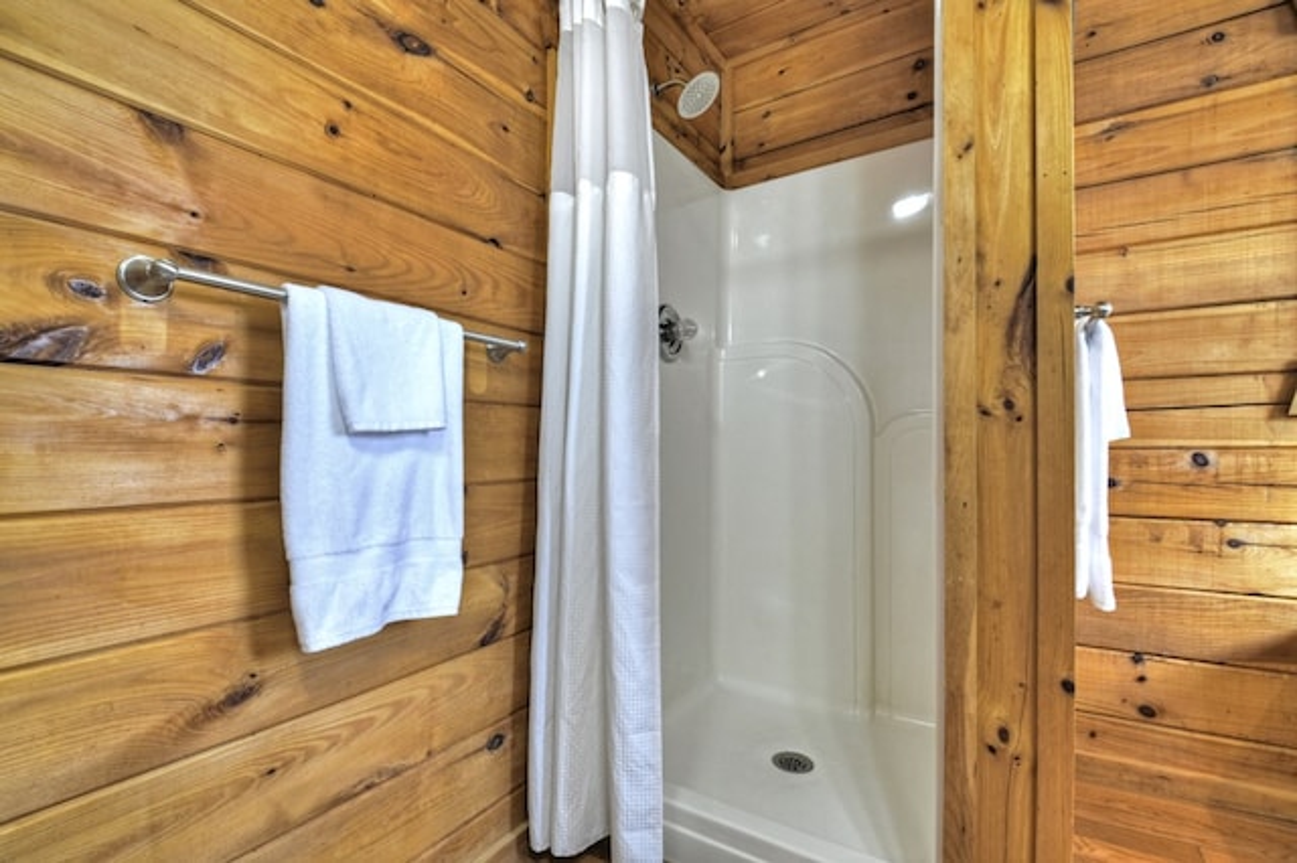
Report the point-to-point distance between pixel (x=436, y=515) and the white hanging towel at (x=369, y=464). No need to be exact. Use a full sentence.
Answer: A straight line from pixel (x=436, y=515) to the white hanging towel at (x=369, y=464) would be 0.16 m long.
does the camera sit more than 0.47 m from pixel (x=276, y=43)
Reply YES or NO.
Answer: YES
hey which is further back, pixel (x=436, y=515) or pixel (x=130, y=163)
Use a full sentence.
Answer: In this photo, of pixel (x=436, y=515) and pixel (x=130, y=163), the more distant one is pixel (x=436, y=515).
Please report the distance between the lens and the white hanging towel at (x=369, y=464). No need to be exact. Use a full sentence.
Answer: Looking through the camera, the white hanging towel at (x=369, y=464) is about 1.15 m away.
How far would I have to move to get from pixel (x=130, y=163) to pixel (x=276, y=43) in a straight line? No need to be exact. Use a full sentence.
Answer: The vector from pixel (x=130, y=163) to pixel (x=276, y=43) has a length of 0.34 m.
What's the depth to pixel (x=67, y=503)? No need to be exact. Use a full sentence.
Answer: Pixel (x=67, y=503) is at a depth of 0.92 m.
